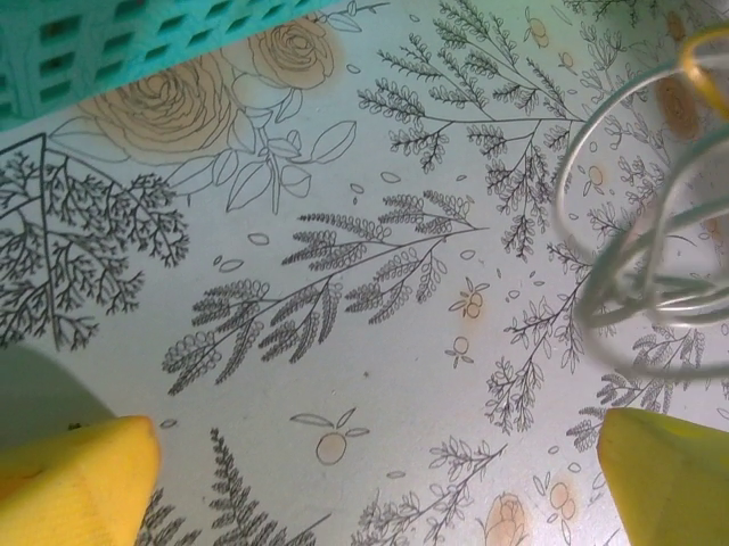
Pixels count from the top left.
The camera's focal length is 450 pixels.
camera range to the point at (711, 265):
22.6 cm.
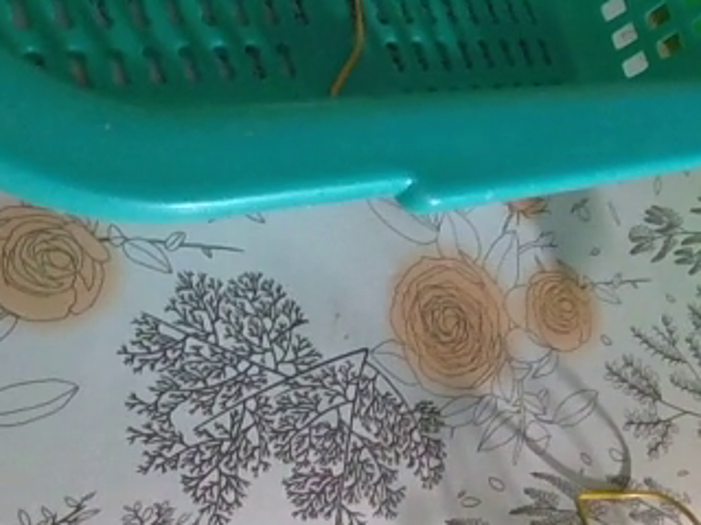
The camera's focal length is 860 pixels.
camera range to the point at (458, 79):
26.4 cm.
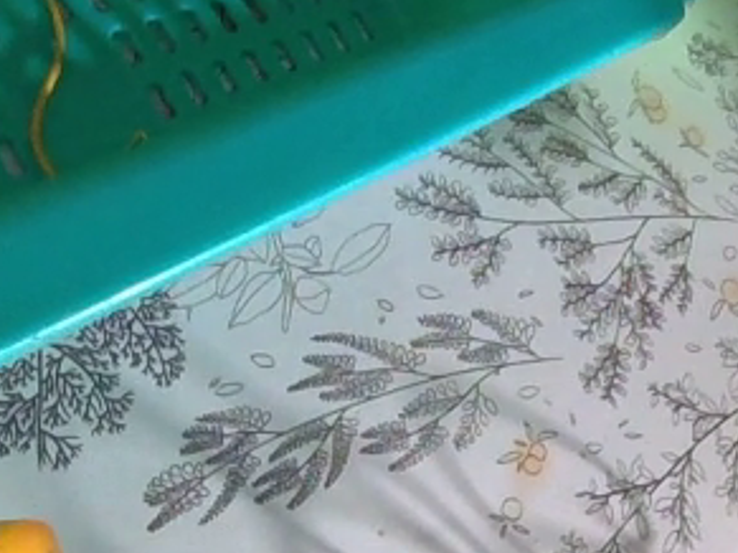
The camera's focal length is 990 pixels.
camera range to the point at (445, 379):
25.1 cm.
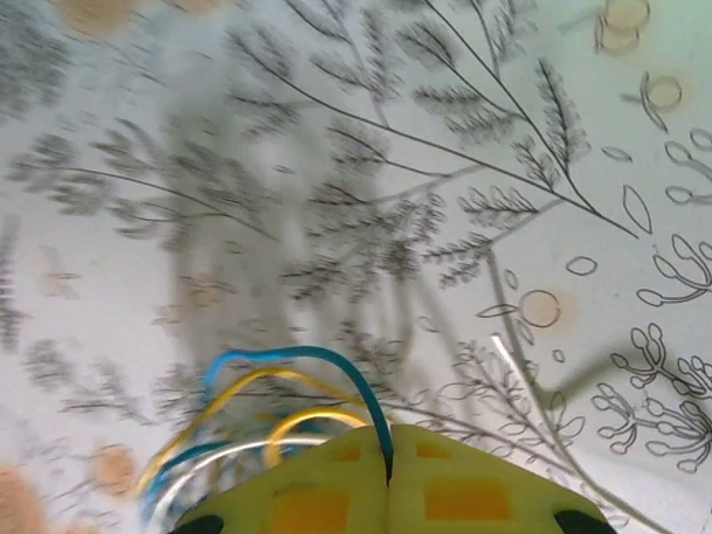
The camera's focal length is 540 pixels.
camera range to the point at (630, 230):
11.6 cm.
